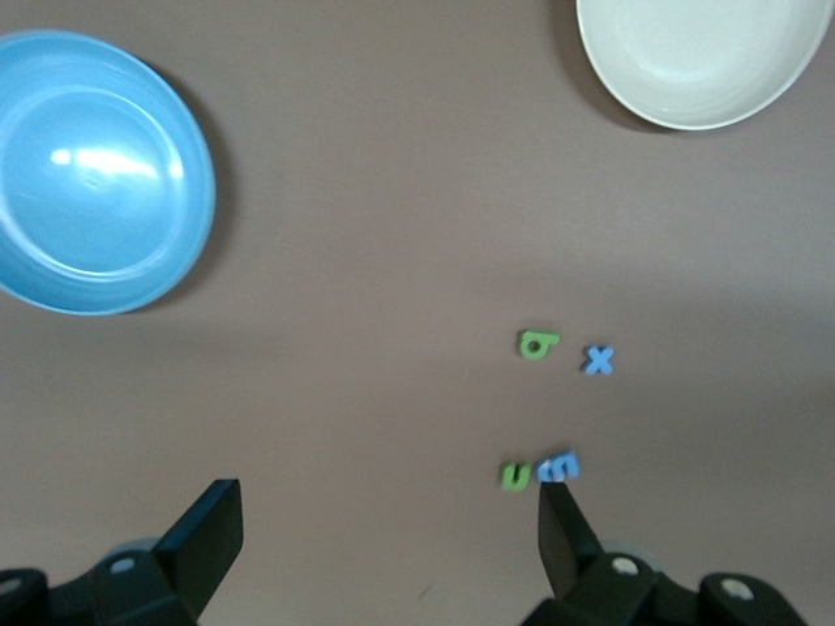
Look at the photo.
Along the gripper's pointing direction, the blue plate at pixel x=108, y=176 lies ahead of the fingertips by 23 cm.
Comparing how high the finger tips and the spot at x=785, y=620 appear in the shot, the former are higher.
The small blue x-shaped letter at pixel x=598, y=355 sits 33 cm from the gripper's fingertips.
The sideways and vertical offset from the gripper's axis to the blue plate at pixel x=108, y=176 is 23 cm to the left and 15 cm up.
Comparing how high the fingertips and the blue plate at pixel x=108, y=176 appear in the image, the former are lower.
